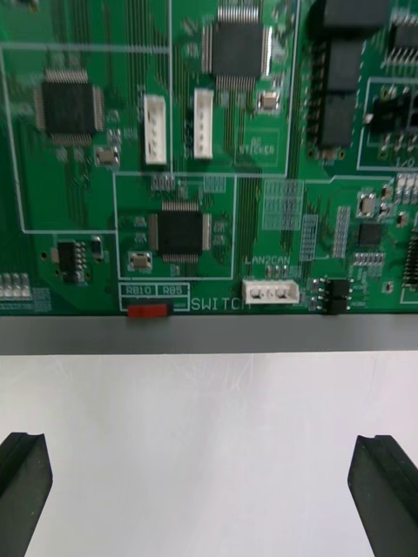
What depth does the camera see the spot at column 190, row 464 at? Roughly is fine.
25 centimeters
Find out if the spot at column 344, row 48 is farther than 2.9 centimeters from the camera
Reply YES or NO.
YES
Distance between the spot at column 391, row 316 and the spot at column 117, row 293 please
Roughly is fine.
7 centimeters
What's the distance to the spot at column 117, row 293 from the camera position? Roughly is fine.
8 centimeters
